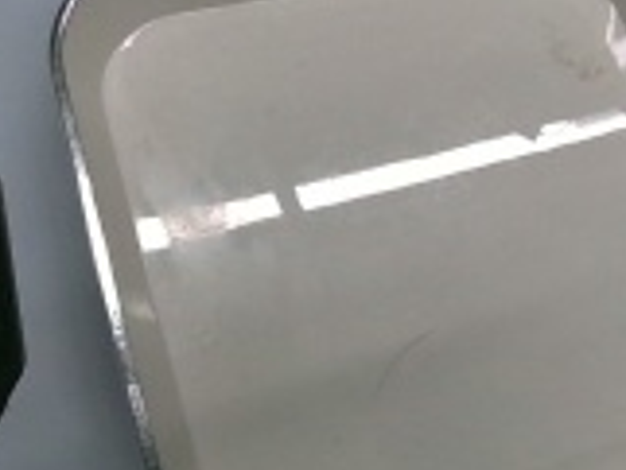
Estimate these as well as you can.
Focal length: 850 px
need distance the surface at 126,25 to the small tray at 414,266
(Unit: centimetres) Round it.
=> 8
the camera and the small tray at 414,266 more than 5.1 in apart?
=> Yes
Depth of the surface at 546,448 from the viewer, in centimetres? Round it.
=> 17
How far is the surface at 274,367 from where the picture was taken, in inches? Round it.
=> 7
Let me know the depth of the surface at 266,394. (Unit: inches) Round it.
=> 7
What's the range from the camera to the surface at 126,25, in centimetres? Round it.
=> 19
